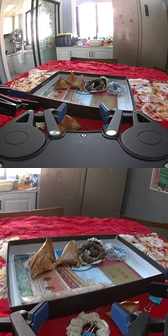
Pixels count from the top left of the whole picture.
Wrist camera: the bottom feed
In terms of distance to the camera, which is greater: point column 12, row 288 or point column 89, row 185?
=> point column 89, row 185
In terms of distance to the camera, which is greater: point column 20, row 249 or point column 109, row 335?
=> point column 20, row 249
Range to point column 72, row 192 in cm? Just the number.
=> 144
